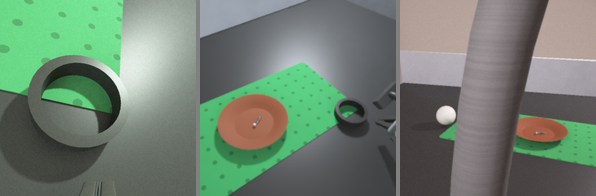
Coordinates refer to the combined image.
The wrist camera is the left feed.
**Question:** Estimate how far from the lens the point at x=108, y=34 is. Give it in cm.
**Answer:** 23.9 centimeters

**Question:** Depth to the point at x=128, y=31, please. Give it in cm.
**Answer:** 26.1 centimeters

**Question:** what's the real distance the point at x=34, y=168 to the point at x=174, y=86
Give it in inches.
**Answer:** 8.5 inches

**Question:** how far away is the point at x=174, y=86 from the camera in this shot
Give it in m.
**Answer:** 0.240 meters

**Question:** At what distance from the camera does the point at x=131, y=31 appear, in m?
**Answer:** 0.264 meters

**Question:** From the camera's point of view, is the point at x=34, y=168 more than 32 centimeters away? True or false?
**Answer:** False

